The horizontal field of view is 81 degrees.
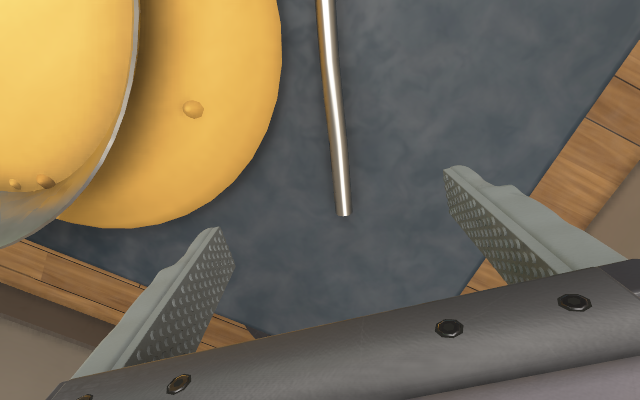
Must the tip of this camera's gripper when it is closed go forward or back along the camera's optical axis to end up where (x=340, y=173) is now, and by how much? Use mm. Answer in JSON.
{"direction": "forward", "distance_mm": 211}

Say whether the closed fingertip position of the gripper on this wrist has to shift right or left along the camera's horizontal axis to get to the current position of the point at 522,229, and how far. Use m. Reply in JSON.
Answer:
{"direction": "right", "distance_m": 0.052}

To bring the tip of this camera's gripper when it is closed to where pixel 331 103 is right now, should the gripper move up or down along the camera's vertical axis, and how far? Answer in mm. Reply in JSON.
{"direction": "up", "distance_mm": 105}

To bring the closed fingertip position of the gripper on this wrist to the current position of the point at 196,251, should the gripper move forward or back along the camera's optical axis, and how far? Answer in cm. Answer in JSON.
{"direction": "back", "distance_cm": 2.2}

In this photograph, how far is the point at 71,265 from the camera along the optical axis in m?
1.333

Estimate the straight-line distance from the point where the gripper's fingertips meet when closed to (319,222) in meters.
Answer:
0.258

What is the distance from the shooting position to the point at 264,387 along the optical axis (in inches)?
2.50

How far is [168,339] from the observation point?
0.121m

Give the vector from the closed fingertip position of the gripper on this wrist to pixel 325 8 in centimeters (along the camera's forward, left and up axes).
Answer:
(15.9, 0.2, 18.6)

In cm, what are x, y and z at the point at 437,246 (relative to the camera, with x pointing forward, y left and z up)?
(45.0, -14.1, -5.6)

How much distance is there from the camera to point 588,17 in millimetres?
364

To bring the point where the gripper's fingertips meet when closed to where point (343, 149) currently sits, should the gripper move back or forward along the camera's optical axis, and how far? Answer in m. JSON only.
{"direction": "forward", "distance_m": 0.201}

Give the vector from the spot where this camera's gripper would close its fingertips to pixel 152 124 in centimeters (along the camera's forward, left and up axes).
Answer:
(15.1, 15.7, 7.8)

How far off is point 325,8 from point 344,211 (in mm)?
203

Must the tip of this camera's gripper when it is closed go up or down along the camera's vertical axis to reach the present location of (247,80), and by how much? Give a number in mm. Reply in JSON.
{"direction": "up", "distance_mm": 120}

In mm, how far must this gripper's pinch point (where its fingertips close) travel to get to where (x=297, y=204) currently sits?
253

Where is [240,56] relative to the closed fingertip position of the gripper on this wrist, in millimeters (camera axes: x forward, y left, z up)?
(150, 78, 138)

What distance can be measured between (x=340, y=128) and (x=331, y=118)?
0.013 meters

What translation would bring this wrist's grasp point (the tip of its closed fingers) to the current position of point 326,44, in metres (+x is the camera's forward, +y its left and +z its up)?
(0.168, 0.001, 0.157)
